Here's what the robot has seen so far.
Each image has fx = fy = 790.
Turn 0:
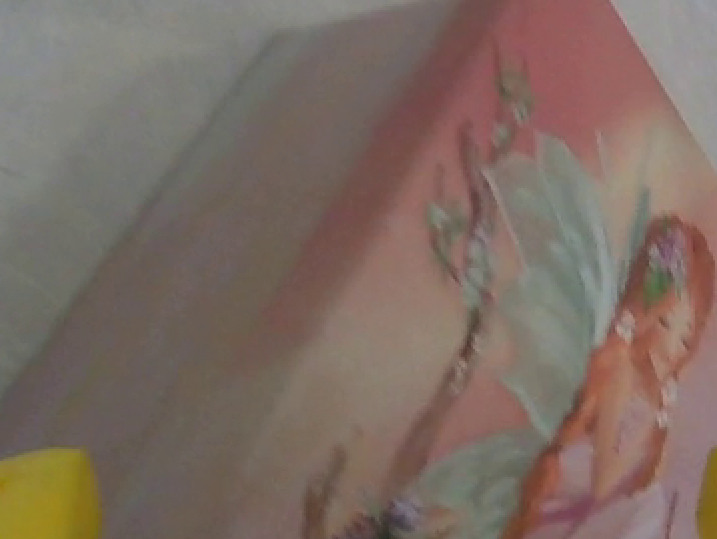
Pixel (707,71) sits 32.6cm from the camera.
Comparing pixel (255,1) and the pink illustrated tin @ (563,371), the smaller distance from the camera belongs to the pink illustrated tin @ (563,371).
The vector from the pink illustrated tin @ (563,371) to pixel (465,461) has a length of 2.7cm.
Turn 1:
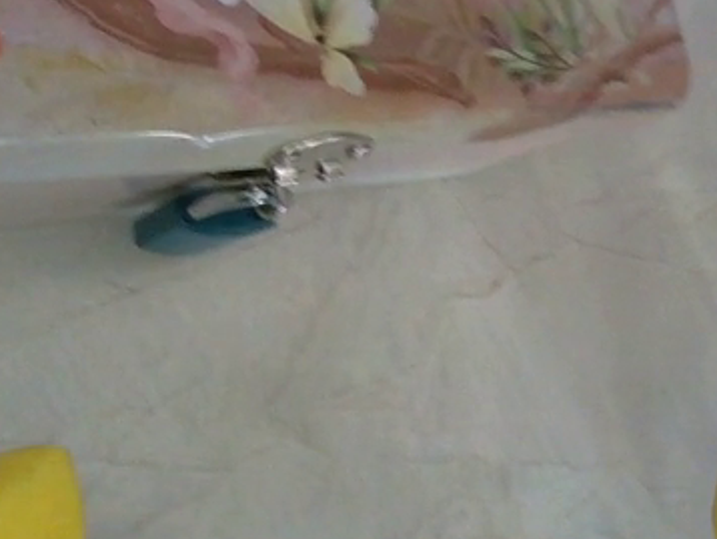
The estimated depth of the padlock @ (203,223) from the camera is 16.7cm.
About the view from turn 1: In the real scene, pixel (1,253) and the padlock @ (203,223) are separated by 5.1cm, point to point.
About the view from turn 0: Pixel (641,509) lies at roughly 16.2cm from the camera.
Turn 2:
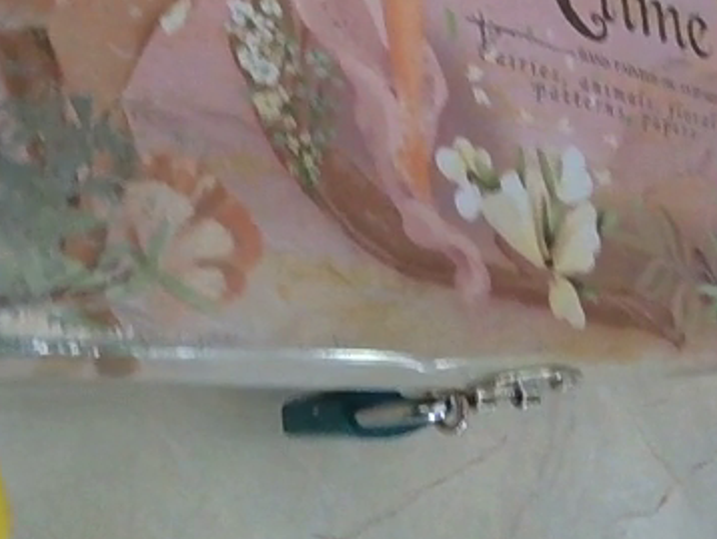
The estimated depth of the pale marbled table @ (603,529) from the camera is 24.6cm.
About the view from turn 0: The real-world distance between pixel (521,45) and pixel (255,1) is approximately 8.9cm.
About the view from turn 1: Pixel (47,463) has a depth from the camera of 9.0cm.
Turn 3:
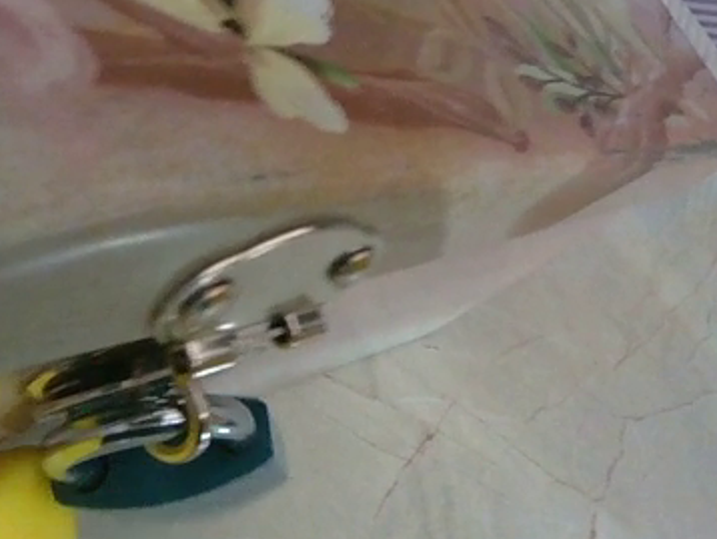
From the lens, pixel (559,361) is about 22.4cm away.
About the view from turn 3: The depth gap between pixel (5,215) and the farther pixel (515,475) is 13.9cm.
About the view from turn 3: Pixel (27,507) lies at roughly 8.8cm from the camera.
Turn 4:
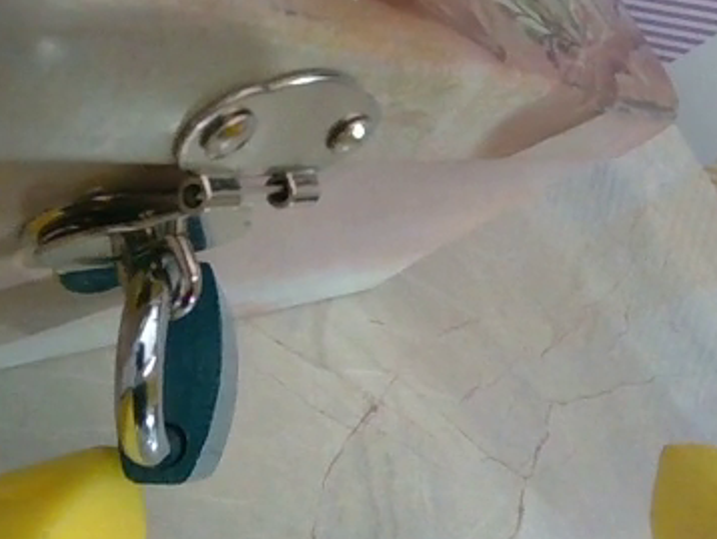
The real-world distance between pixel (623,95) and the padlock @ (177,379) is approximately 7.8cm.
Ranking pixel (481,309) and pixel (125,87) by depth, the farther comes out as pixel (481,309).
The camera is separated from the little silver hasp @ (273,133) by 6.8cm.
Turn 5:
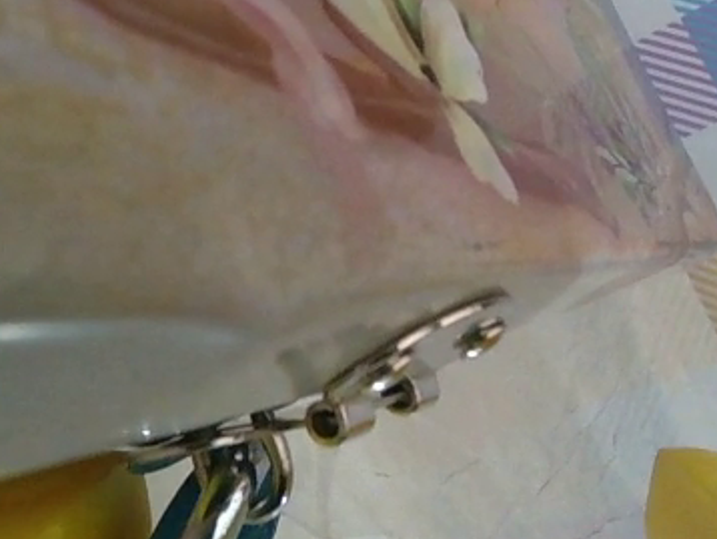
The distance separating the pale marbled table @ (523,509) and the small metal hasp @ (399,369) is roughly 16.8cm.
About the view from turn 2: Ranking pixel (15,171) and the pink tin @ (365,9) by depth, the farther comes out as the pink tin @ (365,9).
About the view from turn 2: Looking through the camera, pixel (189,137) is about 9.6cm away.
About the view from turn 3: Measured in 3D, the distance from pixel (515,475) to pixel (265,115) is 14.6cm.
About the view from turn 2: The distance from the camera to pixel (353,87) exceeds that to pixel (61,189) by 2.7cm.
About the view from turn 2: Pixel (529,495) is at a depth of 23.1cm.
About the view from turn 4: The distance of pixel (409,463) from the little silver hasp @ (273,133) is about 12.6cm.
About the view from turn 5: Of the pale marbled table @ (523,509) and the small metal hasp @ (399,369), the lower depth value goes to the small metal hasp.
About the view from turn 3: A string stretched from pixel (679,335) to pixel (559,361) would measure 8.2cm.
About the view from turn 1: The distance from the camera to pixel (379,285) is 24.2cm.
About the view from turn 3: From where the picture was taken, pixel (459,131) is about 8.1cm away.
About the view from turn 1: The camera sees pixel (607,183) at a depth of 31.8cm.
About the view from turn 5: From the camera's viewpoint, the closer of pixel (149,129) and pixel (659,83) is pixel (149,129).
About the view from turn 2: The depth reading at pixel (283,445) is 19.1cm.
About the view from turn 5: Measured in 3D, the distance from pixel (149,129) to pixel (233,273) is 1.0cm.
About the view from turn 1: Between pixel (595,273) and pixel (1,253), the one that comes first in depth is pixel (1,253).
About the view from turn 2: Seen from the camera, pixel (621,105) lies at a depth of 15.0cm.
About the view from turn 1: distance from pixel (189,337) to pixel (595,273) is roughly 16.8cm
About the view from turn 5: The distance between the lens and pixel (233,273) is 4.8cm.
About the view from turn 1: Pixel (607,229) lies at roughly 31.3cm from the camera.
